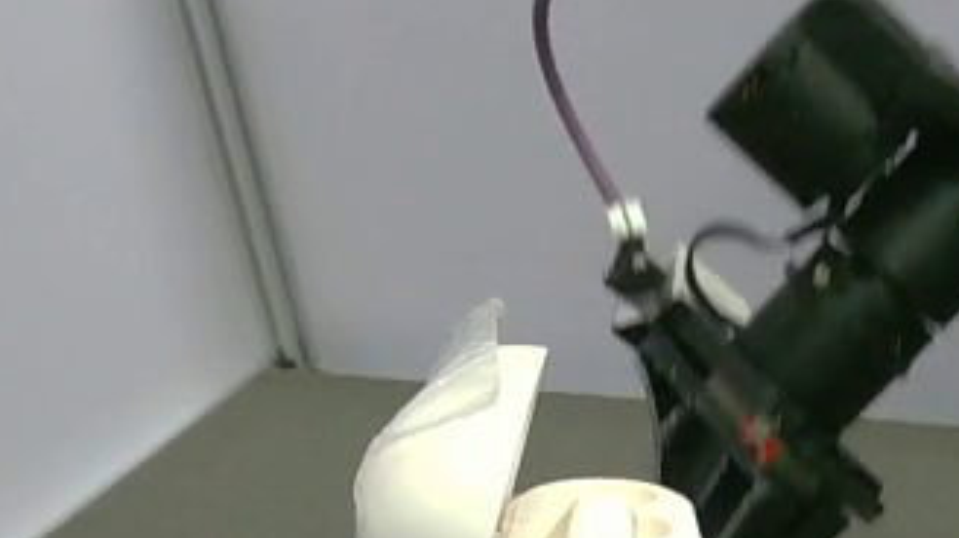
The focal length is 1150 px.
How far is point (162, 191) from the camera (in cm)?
87.9
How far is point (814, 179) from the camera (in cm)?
40.0
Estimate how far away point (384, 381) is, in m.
0.920
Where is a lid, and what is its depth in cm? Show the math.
Location: (440, 469)
Edge pixels: (364, 464), (504, 507)
Size in the image = sqrt((504 - 364)**2 + (507 - 464)**2) = 146 px
Real size ~ 1.4 cm
Depth = focal length * real size / size in the image = 1150 * 1.4 / 146 = 11.0 cm
